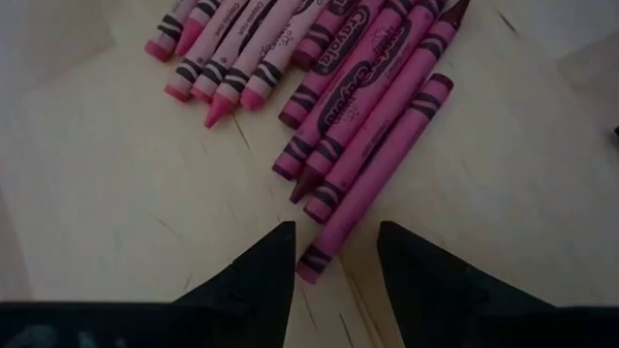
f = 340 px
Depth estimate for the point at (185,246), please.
5 in
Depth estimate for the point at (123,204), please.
5 in
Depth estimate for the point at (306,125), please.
4 in
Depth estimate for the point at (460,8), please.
4 in
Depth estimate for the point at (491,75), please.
4 in
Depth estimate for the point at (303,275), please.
4 in
